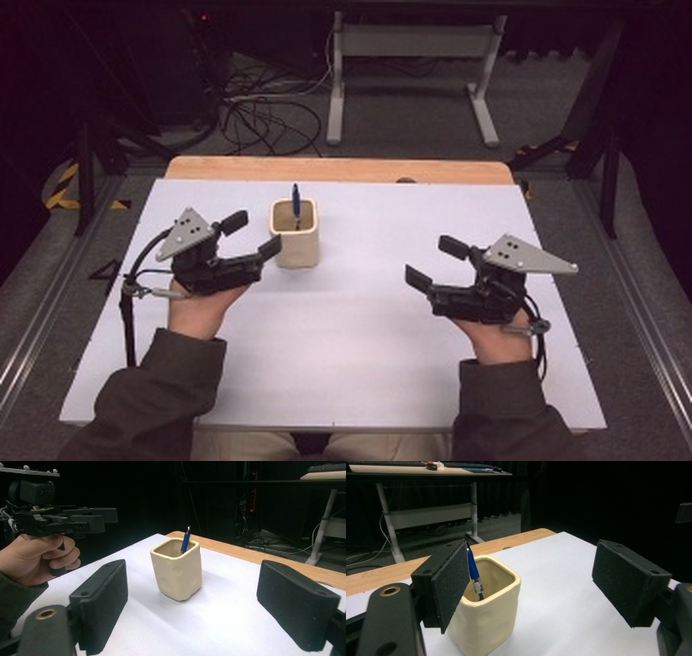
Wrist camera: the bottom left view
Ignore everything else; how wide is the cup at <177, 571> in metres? 0.096 metres
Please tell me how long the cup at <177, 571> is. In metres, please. 0.137 metres
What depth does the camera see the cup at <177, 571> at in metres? 0.326 metres
